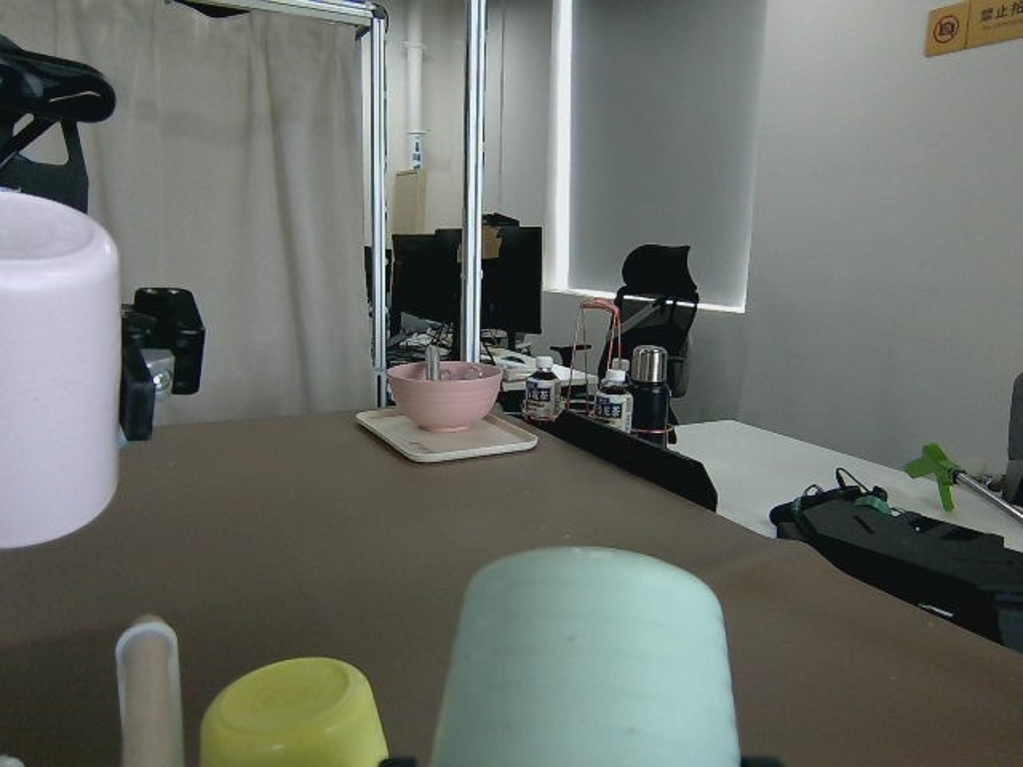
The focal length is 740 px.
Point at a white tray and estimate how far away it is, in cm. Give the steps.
Location: (491, 435)
Edges: (373, 432), (536, 443)
Span in the image = sqrt((536 - 373)^2 + (443 - 432)^2) = 163 px
True span: about 26.3 cm
Distance from the camera = focal length * true span / span in the image = 740 * 26.3 / 163 = 119.4 cm
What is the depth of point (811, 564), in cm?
73.6
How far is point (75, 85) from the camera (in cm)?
35.0
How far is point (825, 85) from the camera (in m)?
2.955
